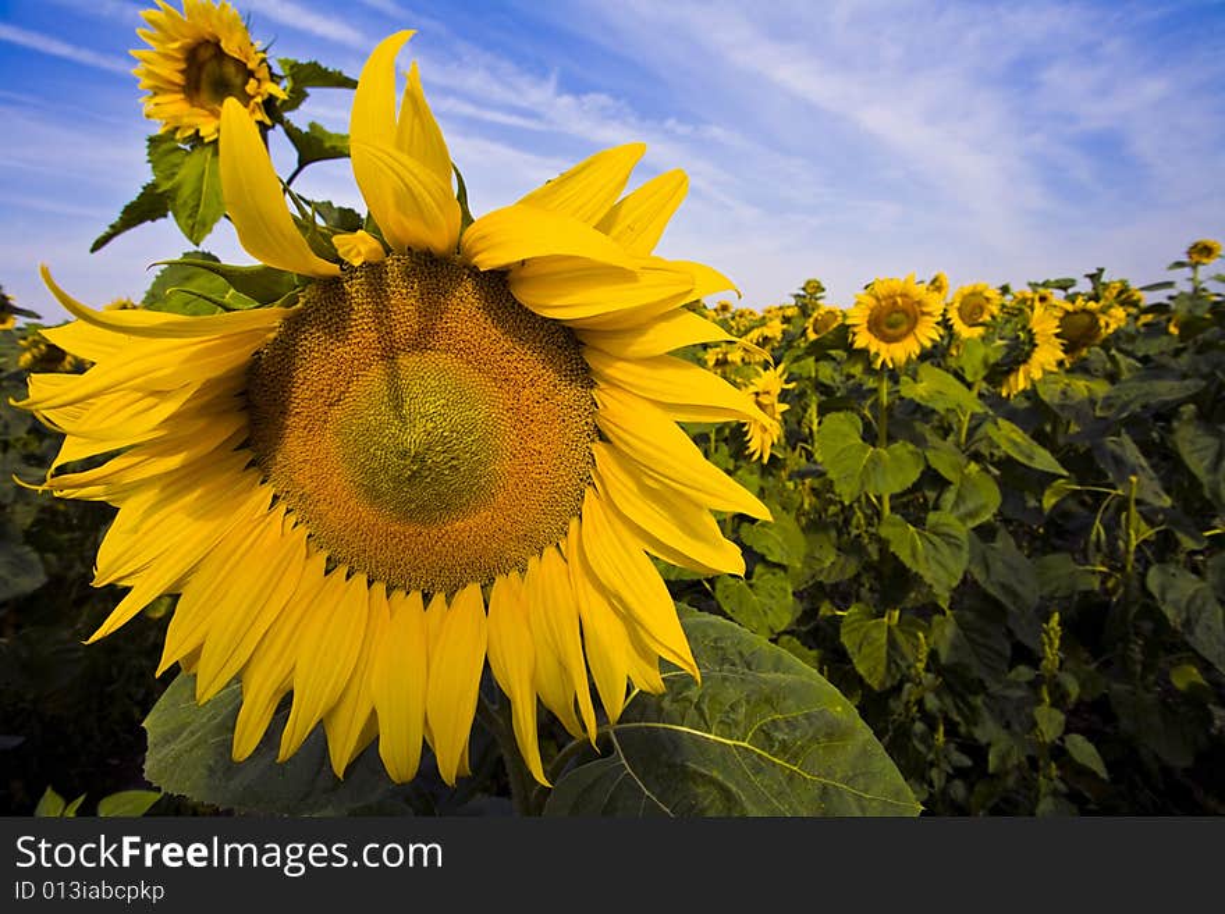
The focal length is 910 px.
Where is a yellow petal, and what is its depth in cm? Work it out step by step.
Pixel: (514, 664)
Opposite edges: (503, 575), (539, 781)
Span in pixels = √((539 − 503)² + (781 − 575)²) = 209 px
Physical span ≈ 8.4 cm
Depth = focal length × physical span ÷ span in pixels = 910 × 8.4 ÷ 209 = 36.6 cm
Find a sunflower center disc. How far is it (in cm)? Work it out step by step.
Pixel: (425, 422)
Opposite edges: (274, 338), (578, 511)
Span in pixels = √((578 − 274)² + (511 − 338)²) = 350 px
Physical span ≈ 13.3 cm
Depth = focal length × physical span ÷ span in pixels = 910 × 13.3 ÷ 350 = 34.6 cm
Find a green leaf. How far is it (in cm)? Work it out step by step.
Pixel: (737, 744)
Opposite edges: (558, 781), (876, 739)
Span in pixels = √((876 − 558)² + (781 − 739)²) = 321 px
Physical span ≈ 14.0 cm
Depth = focal length × physical span ÷ span in pixels = 910 × 14.0 ÷ 321 = 39.7 cm
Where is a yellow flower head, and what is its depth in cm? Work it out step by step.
Pixel: (411, 450)
Opposite edges: (99, 550), (728, 338)
Span in pixels = √((728 − 99)² + (550 − 338)²) = 664 px
Physical span ≈ 25.5 cm
Depth = focal length × physical span ÷ span in pixels = 910 × 25.5 ÷ 664 = 34.9 cm
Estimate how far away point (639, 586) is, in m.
0.352
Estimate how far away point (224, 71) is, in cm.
50.0
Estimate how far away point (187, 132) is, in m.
0.502
